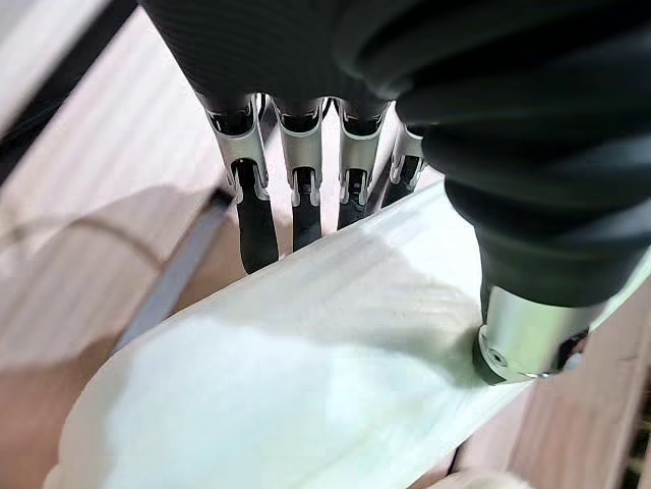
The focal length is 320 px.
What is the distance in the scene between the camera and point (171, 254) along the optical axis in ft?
0.486

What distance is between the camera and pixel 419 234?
113 millimetres

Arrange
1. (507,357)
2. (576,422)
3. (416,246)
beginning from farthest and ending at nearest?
(576,422) > (416,246) > (507,357)

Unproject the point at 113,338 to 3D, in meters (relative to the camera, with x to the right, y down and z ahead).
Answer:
(-0.092, 0.032, 0.134)

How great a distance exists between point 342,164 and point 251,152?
42 mm

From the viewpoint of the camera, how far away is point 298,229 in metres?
0.158

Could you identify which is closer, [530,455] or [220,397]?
[220,397]

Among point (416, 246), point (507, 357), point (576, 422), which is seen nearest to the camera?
point (507, 357)

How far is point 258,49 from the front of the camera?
6.1 centimetres

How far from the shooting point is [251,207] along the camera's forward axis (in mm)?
129

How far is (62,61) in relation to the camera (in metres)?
0.132

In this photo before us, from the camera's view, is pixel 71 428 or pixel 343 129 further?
pixel 343 129

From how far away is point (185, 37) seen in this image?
61 millimetres

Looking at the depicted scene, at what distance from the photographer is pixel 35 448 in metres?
0.119

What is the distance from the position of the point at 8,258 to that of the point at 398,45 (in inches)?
6.03

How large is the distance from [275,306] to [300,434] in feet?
0.122

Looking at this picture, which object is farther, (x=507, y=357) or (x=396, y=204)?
(x=396, y=204)

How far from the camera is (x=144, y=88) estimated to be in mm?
147

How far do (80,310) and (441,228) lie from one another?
145 mm

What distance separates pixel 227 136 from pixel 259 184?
24 millimetres

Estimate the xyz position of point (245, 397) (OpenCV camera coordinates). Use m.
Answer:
(-0.024, 0.038, 0.090)

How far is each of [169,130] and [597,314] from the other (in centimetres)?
17.2

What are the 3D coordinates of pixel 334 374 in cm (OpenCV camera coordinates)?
(0.1, 3.3, 9.3)
